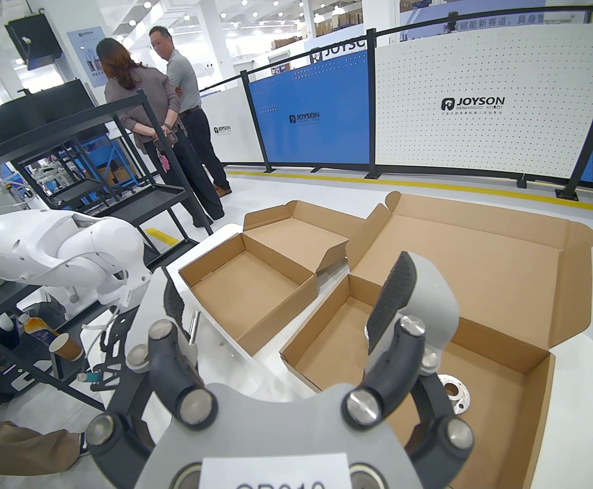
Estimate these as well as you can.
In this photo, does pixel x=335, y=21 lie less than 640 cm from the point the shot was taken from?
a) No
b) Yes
b
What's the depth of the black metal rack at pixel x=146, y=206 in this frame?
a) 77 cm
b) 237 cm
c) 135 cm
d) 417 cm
a
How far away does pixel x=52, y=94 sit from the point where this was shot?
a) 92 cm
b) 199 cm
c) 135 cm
b
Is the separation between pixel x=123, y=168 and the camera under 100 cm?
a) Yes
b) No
b
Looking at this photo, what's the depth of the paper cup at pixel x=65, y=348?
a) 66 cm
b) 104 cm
a
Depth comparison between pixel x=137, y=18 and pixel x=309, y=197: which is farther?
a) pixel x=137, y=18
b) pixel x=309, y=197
a
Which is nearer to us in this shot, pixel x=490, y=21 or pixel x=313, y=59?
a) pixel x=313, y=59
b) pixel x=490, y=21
b
